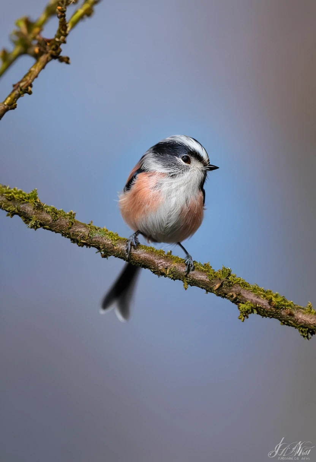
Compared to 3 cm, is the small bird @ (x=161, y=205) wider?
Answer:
Yes
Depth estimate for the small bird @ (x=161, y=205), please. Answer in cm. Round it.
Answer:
30 cm
